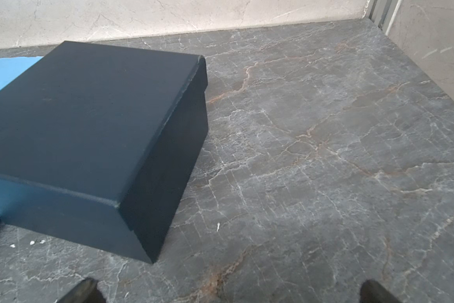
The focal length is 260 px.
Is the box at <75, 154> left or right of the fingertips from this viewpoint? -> left
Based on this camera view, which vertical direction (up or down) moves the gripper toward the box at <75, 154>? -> up
